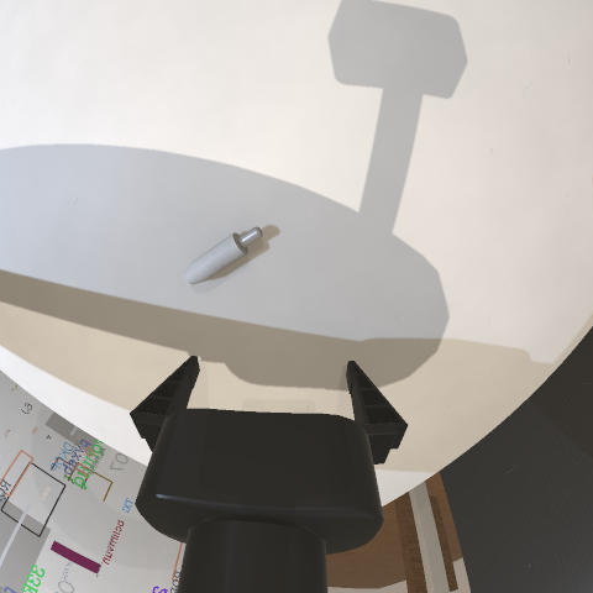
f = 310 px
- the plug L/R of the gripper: Left.
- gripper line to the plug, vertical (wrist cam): 6.2 centimetres up.
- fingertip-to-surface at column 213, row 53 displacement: 2.4 centimetres left, then 15.5 centimetres up, then 1.6 centimetres forward.
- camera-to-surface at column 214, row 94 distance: 11.5 centimetres.
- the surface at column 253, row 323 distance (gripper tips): 2.5 centimetres.
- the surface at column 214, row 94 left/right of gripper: Left.
